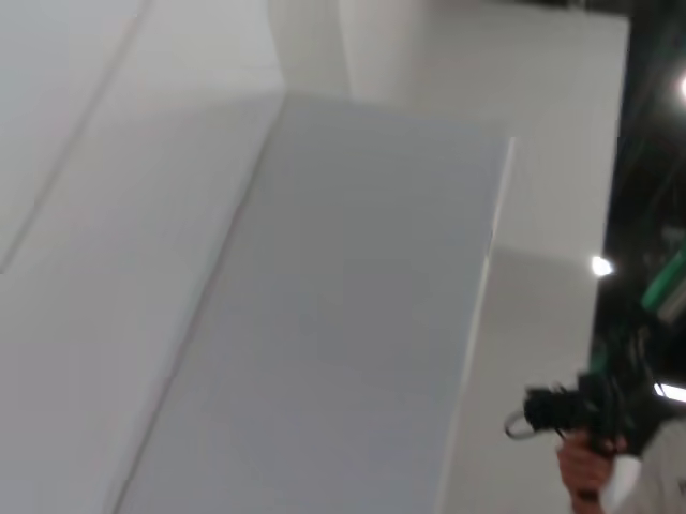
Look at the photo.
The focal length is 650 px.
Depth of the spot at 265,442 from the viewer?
Around 83.6 cm
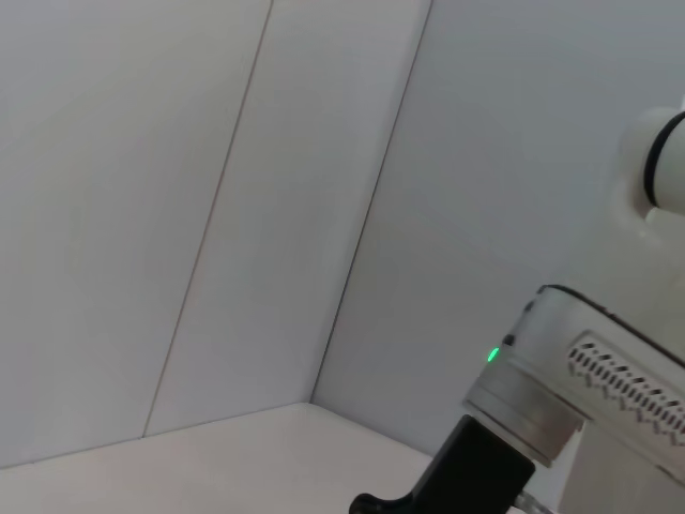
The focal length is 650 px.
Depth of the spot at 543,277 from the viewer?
Around 91.2 cm
